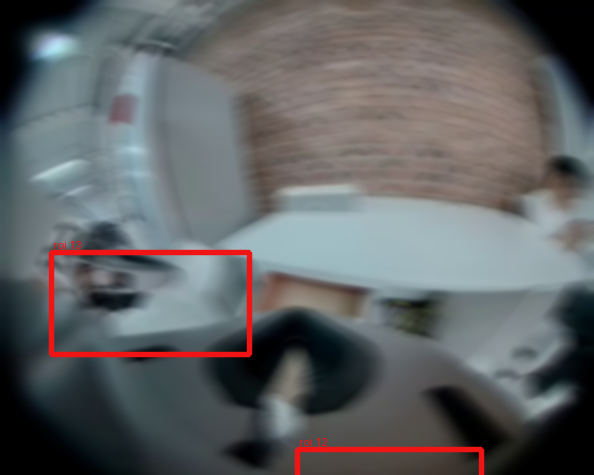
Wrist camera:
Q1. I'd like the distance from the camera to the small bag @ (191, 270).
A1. Approx. 15.7 cm

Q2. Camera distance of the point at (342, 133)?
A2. Approx. 56.8 cm

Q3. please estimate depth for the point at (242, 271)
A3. Approx. 79.0 cm

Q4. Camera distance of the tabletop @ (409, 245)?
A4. Approx. 22.2 cm

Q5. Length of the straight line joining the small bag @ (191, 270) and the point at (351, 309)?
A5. Approx. 39.1 cm

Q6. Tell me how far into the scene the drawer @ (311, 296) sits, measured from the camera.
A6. Approx. 42.0 cm

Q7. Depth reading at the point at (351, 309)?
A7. Approx. 36.1 cm

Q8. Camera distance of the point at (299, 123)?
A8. Approx. 61.4 cm

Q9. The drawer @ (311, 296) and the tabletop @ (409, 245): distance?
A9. Approx. 30.8 cm

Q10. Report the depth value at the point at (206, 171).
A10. Approx. 51.1 cm

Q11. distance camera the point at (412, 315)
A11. Approx. 72.2 cm

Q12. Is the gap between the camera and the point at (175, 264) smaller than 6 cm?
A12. No

